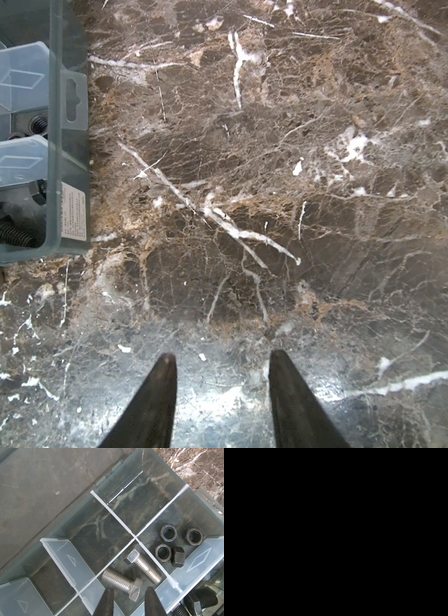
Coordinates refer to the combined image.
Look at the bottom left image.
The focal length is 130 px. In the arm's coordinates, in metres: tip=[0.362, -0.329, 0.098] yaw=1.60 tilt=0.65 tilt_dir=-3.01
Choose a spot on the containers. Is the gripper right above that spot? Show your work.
Containers: at (184, 487)
Going straight down, the gripper lands at: (133, 571)
Gap right in the image: about 0.054 m
Gap up in the image: about 0.085 m
Image right, in the arm's axes = (cos(yaw), sin(yaw)) = (cos(1.60), sin(1.60)) = (-0.029, 1.000)
Image up, in the arm's axes = (-sin(yaw), cos(yaw)) = (-1.000, -0.029)
Move = gap right * image right + gap up * image up = 0.054 * (-0.029, 1.000) + 0.085 * (-1.000, -0.029) = (-0.087, 0.052) m
Goal = tip + move = (0.362, -0.329) + (-0.087, 0.052) = (0.275, -0.277) m
Length of the move = sqrt((-0.087)^2 + 0.052^2) = 0.101 m
Lined up (within 0.02 m)? 0.101 >= 0.02, so no
